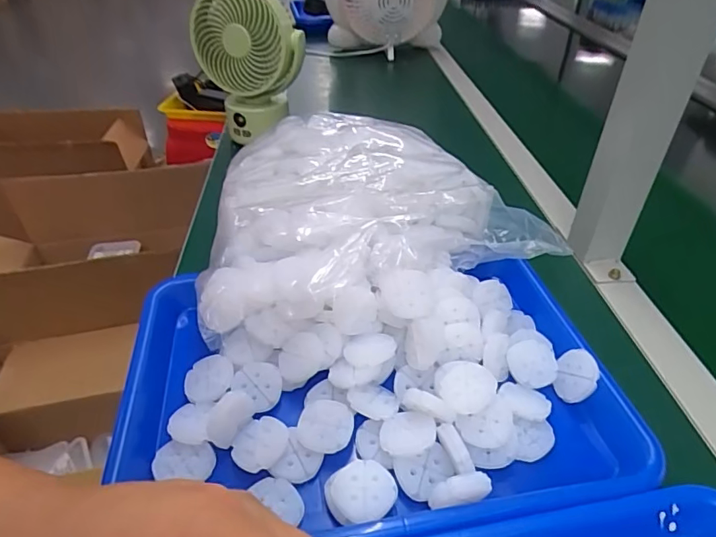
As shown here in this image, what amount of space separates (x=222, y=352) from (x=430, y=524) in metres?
0.190

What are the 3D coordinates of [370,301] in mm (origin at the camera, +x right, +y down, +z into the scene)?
(10, 25, 371)

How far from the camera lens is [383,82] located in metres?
0.969

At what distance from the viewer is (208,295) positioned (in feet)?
1.201

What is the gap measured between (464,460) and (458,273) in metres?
0.159

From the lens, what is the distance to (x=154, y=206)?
113.5 cm

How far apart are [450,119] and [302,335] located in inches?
22.89

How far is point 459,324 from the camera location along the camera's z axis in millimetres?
360

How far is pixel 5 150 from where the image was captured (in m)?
1.120

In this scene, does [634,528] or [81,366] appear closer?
[634,528]

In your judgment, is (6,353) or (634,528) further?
(6,353)

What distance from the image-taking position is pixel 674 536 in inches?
10.54

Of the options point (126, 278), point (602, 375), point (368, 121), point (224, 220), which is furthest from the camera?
point (126, 278)

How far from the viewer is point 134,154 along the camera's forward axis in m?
1.415

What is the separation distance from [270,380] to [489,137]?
0.575 meters

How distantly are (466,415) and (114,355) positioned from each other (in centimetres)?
86.5

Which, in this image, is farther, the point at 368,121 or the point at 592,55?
the point at 592,55

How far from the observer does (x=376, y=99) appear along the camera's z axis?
0.912m

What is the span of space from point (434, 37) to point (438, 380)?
98.9 centimetres

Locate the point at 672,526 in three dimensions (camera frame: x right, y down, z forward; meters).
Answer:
(0.179, 0.147, 0.269)

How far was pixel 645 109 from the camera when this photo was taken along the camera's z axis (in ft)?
1.340

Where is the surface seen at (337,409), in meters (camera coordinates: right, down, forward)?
(-0.014, 0.095, 0.324)

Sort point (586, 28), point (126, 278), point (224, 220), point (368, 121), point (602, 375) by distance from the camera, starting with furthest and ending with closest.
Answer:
1. point (586, 28)
2. point (126, 278)
3. point (368, 121)
4. point (224, 220)
5. point (602, 375)
